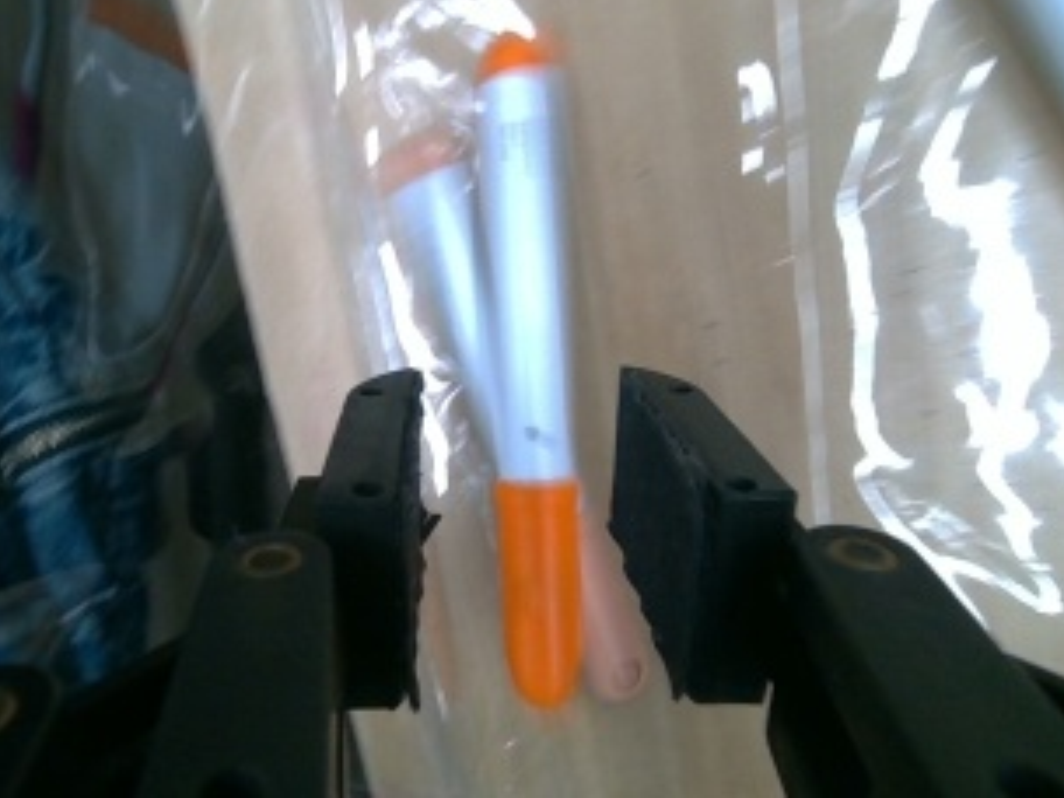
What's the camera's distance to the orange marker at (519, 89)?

6.3 in

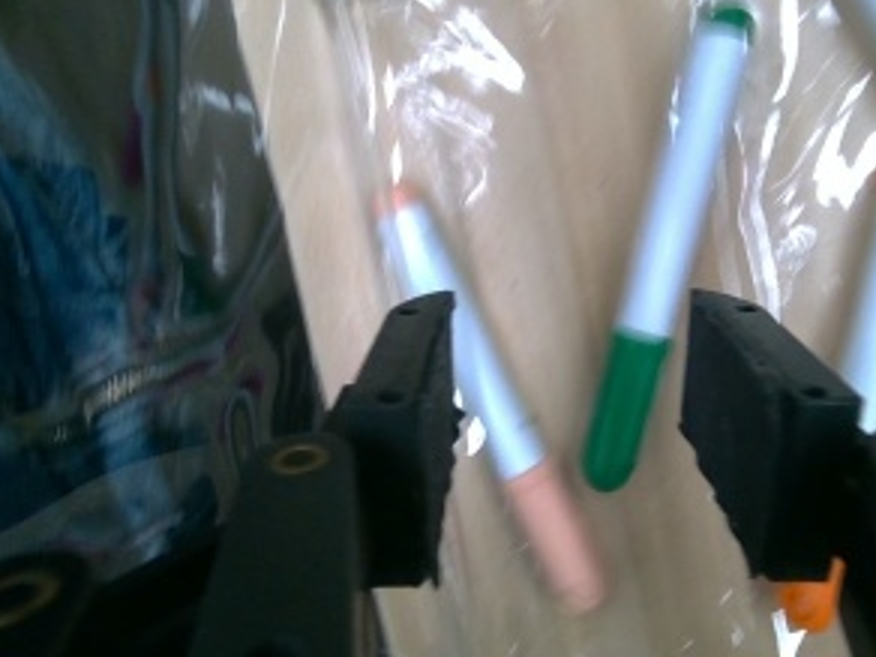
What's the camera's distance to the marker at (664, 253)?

6.9 in

